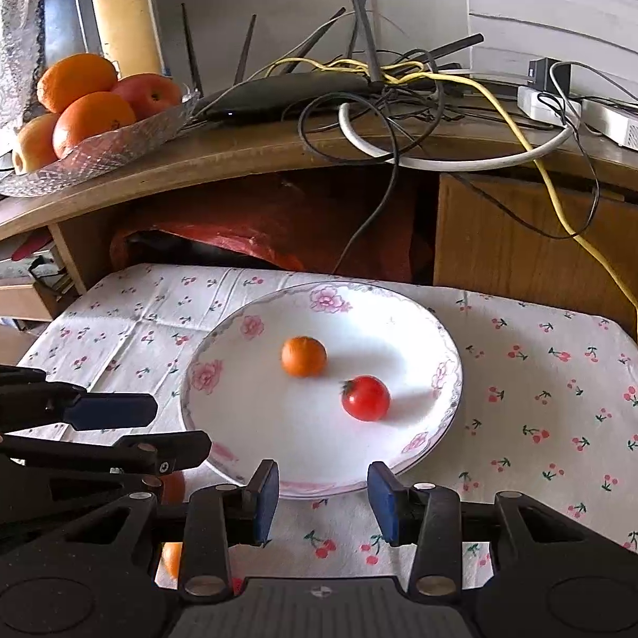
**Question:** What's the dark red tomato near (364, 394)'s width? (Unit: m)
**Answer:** about 0.03 meters

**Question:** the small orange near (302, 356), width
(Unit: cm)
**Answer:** about 3 centimeters

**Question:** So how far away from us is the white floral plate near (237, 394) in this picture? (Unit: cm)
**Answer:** about 28 centimeters

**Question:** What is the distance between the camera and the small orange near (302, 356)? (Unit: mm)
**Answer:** about 272 millimeters

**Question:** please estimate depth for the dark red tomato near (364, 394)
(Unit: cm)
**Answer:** about 24 centimeters

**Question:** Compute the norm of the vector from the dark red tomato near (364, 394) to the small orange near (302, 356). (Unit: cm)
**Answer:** about 6 centimeters

